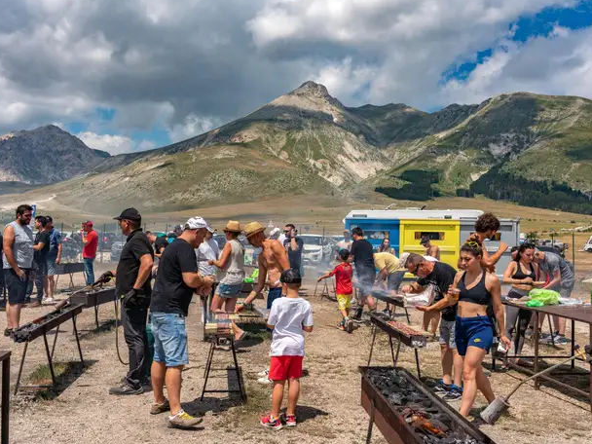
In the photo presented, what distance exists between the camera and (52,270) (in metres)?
13.2

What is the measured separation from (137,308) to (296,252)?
778 centimetres

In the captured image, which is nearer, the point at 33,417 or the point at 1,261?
the point at 33,417

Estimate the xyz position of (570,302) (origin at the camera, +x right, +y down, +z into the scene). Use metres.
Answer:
(3.95, 1.16, 7.95)

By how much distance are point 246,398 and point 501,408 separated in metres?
2.79

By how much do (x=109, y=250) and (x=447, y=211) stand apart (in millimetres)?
19795

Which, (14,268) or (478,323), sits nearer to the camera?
(478,323)

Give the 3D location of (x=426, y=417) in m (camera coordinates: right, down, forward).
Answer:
(0.96, 1.44, 4.02)

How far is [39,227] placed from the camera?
12768mm

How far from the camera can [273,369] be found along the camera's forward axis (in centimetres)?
545

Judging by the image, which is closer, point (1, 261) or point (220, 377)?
point (220, 377)

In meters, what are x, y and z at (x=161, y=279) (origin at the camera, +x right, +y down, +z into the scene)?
(-1.37, 0.59, 5.48)

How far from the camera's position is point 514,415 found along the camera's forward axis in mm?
6256

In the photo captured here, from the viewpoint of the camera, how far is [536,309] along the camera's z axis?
7376 millimetres

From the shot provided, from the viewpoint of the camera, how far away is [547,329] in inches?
456

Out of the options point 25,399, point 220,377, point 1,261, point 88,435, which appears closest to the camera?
point 88,435

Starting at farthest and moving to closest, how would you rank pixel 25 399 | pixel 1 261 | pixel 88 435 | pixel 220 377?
pixel 1 261, pixel 220 377, pixel 25 399, pixel 88 435

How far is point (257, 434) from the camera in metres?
5.38

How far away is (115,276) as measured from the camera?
667 centimetres

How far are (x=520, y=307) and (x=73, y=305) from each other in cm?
649

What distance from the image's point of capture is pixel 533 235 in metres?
54.4

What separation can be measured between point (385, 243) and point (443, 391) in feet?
33.7

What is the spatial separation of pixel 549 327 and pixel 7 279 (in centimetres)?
1001
